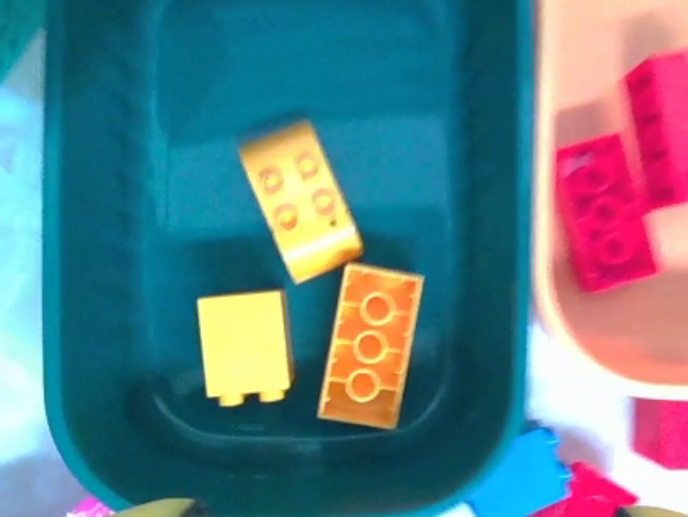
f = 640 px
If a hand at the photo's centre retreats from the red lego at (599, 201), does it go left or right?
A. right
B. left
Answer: B. left
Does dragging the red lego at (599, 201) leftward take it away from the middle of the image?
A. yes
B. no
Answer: B. no
